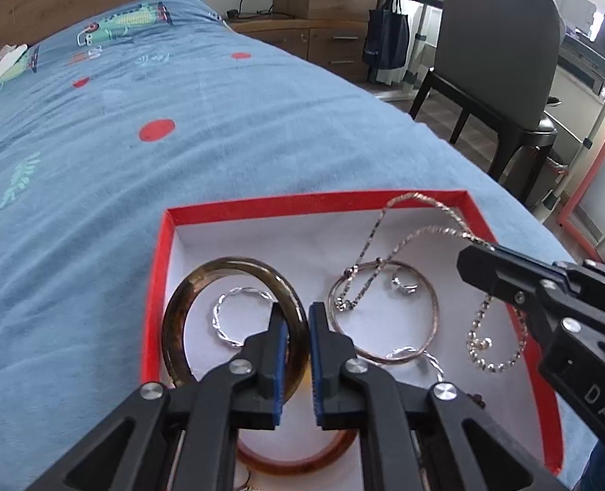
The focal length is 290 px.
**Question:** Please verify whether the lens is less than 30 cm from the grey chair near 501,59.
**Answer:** No

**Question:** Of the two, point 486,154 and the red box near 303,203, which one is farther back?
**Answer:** Point 486,154

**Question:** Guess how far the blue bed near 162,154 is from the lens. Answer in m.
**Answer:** Approx. 0.243 m

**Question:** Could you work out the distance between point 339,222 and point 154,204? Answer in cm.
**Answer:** Approx. 14.2 cm

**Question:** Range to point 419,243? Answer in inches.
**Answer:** Approx. 7.6 in

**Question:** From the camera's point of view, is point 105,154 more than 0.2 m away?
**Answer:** Yes

